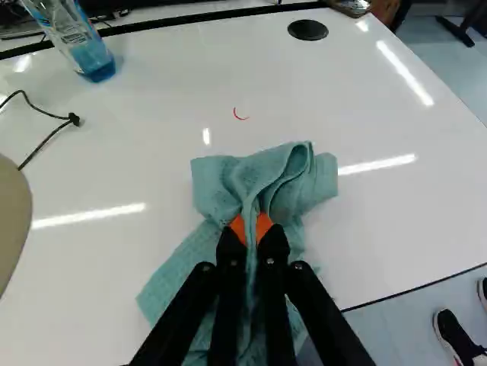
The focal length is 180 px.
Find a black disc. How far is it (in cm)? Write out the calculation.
Position in the image: (305, 30)
Edges: (288, 30), (327, 30)
Apparent size = 327 - 288 = 39 px
Real size ≈ 8.9 cm
Distance = focal length * real size / apparent size = 180 * 8.9 / 39 = 41.1 cm
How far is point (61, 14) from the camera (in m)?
0.24
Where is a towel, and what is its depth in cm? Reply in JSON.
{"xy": [281, 181], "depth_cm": 16.4}
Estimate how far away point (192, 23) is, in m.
0.43
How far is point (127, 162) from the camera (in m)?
0.26
